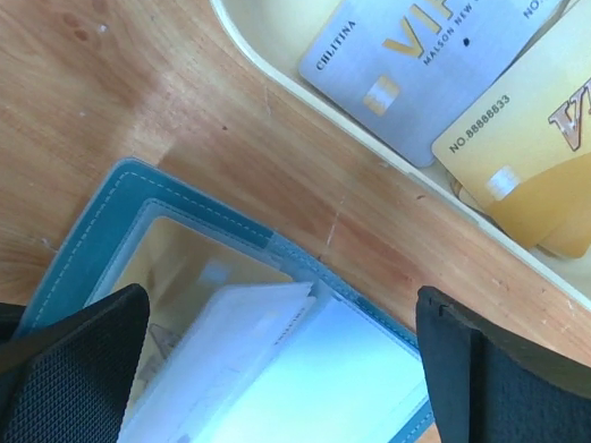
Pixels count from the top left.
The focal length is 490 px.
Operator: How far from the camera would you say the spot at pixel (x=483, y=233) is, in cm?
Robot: 18.3
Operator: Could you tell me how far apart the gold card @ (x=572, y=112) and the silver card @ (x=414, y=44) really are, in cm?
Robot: 5.9
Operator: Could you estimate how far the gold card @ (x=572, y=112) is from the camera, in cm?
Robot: 16.3
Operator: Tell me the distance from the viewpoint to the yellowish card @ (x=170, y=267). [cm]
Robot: 15.6
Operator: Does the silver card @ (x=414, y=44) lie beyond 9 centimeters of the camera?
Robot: yes
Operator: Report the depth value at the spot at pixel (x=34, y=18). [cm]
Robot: 15.9
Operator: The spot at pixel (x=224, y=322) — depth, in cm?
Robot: 16.1
